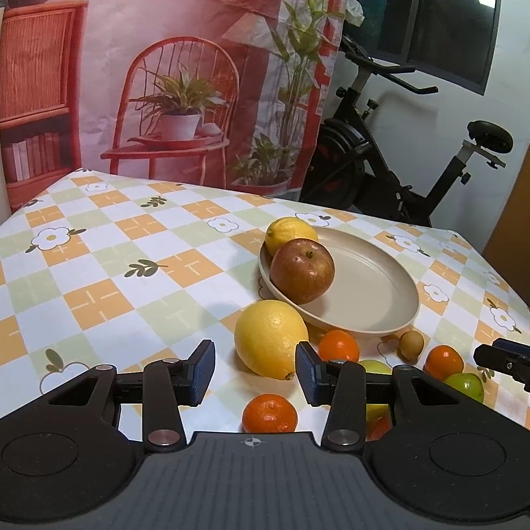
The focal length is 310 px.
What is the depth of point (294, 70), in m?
0.987
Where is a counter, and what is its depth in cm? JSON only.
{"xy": [97, 285], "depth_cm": 28.3}
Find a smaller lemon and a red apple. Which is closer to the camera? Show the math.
Smaller lemon: at (288, 237), depth ~ 32.2 cm
Red apple: at (303, 271), depth ~ 27.4 cm
Comparison: 27.4 < 32.2
Closer: red apple
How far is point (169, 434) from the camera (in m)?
0.063
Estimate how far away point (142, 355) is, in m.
0.232
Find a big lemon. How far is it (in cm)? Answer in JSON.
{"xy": [270, 338], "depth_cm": 21.2}
